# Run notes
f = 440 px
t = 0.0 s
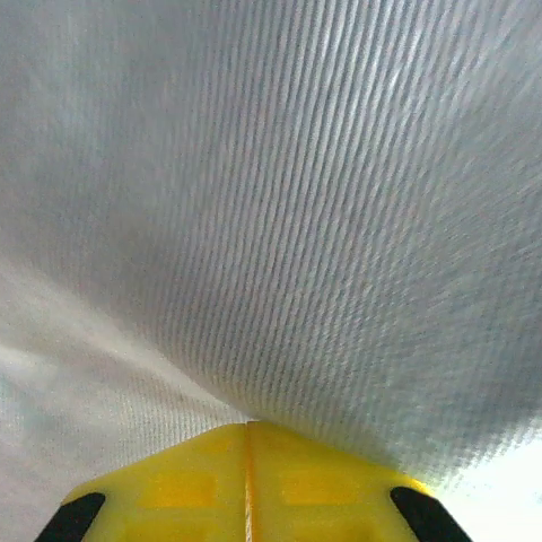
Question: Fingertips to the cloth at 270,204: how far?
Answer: Roughly 51mm.

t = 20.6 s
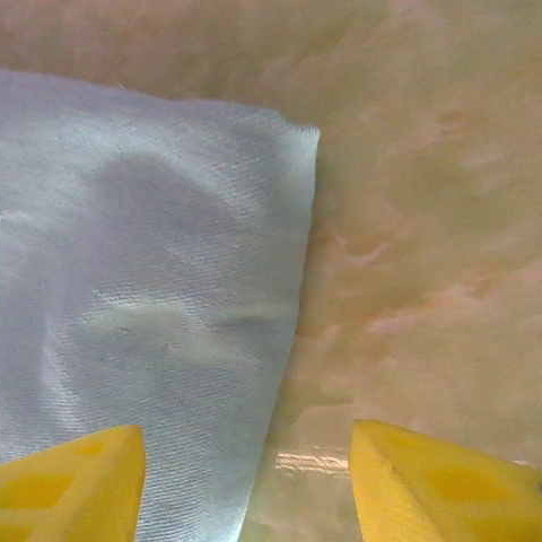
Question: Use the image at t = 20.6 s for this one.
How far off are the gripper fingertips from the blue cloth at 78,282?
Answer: Roughly 113mm.

